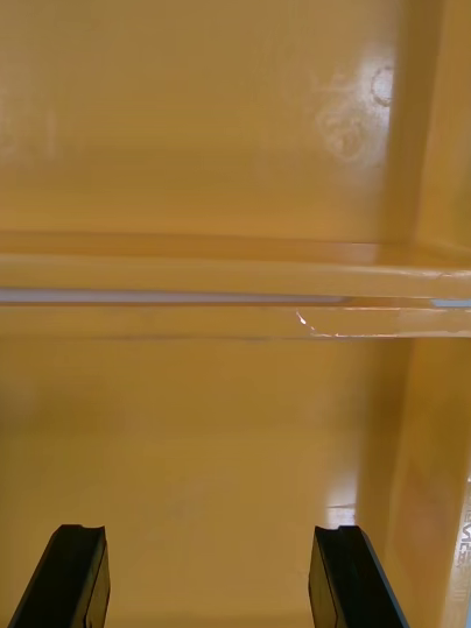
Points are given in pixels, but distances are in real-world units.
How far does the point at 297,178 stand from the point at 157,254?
96 millimetres

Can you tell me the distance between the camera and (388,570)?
1.070 ft

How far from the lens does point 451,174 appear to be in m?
0.256

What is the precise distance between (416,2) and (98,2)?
166mm

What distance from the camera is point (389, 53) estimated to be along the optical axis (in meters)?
0.250

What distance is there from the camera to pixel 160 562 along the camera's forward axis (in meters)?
0.315

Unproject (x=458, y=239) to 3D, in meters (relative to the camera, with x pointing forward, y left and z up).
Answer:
(0.248, -0.117, 0.039)

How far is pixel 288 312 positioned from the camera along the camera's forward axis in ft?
0.705

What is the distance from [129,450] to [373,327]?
0.172m

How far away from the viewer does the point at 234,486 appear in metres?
0.306

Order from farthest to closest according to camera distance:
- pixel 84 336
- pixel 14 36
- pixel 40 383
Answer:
pixel 40 383 → pixel 14 36 → pixel 84 336

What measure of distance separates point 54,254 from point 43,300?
0.022 meters

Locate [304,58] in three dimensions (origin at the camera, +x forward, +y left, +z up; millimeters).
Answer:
(247, -37, 136)

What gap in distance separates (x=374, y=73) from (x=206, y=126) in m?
0.095

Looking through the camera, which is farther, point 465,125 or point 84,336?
point 465,125

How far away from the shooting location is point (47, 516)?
0.300 meters

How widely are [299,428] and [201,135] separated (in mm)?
188

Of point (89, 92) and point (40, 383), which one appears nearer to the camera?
point (89, 92)

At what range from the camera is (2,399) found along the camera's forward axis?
278 mm

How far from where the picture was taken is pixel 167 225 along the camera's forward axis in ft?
0.855

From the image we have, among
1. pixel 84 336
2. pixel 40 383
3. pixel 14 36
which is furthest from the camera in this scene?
pixel 40 383

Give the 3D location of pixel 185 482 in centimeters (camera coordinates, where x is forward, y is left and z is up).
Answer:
(30.2, 3.3, -11.2)

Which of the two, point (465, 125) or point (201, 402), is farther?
point (201, 402)
